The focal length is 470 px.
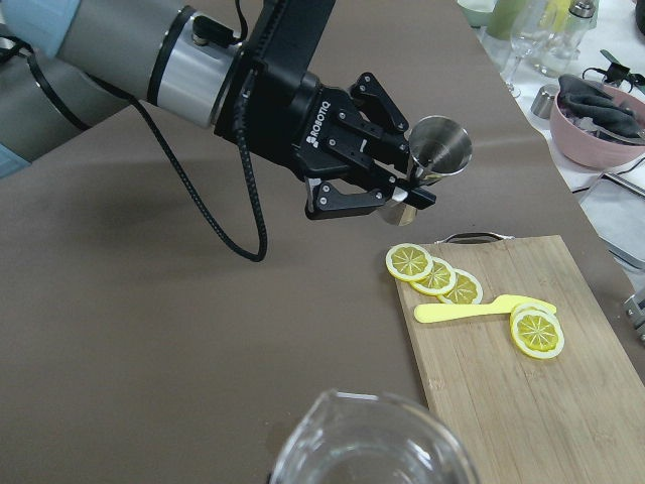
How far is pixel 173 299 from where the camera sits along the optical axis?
546 millimetres

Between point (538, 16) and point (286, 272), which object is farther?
point (538, 16)

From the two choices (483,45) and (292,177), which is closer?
(292,177)

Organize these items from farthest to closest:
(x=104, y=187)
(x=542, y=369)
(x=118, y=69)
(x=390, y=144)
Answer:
(x=104, y=187), (x=542, y=369), (x=390, y=144), (x=118, y=69)

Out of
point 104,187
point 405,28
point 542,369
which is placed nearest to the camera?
point 542,369

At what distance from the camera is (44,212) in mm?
614

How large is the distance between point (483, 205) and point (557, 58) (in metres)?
0.624

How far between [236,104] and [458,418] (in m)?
0.368

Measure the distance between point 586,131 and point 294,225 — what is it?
0.590 metres

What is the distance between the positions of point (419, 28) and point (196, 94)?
819 mm

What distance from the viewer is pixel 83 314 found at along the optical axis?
0.526m

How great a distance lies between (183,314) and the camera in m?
0.536

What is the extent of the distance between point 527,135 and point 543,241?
246mm

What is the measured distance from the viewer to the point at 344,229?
0.634m

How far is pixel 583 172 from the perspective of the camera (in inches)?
34.76

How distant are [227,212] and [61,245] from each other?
0.682 feet

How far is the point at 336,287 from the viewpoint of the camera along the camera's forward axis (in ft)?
1.880

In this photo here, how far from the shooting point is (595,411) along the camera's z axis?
0.482 meters

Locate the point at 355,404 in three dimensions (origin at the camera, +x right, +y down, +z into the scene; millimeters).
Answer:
(32, 168, 476)

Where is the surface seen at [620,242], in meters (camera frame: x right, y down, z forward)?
(0.476, 0.003, 0.747)

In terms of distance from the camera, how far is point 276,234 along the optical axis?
24.41 inches

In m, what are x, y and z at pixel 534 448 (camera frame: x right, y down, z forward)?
(0.206, 0.203, 0.455)

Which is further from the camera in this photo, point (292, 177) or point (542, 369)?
point (292, 177)
